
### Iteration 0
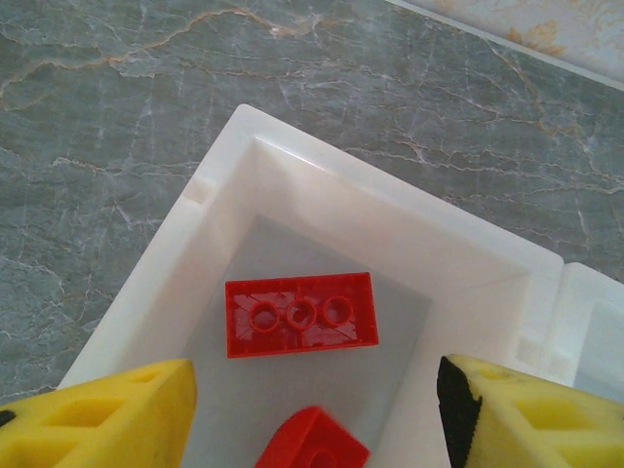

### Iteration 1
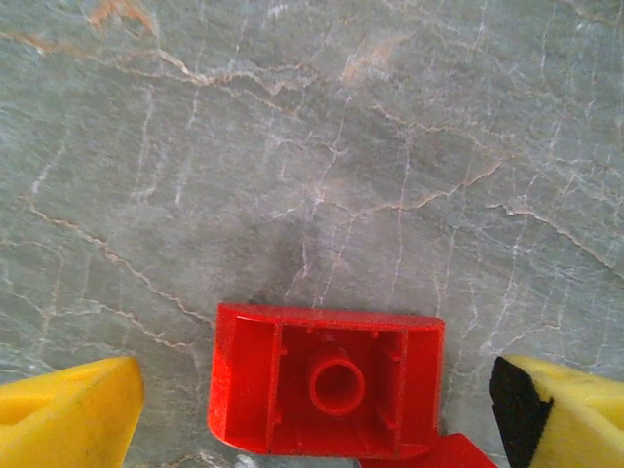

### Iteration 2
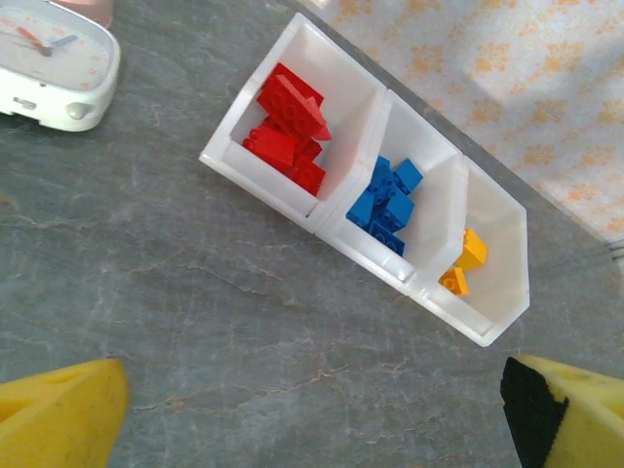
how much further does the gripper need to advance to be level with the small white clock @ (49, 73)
It's 21.5 cm.
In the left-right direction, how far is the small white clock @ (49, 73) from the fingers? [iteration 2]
It comes to 18.4 cm left.
